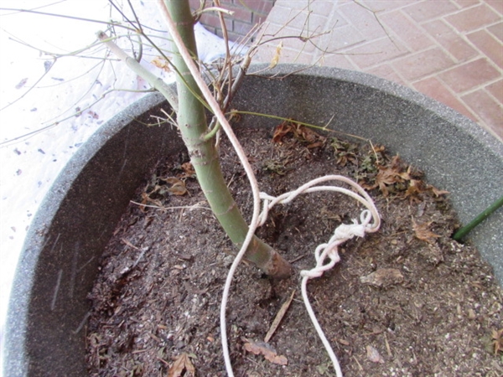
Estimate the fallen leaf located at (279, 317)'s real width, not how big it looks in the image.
0.7 centimetres
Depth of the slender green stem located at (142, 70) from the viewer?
47.6 centimetres, roughly.
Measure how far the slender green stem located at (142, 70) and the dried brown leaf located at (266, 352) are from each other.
They're about 28.5 centimetres apart.
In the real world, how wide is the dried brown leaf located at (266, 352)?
Just about 1.3 centimetres.
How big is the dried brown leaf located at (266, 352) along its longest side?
4.5 centimetres.
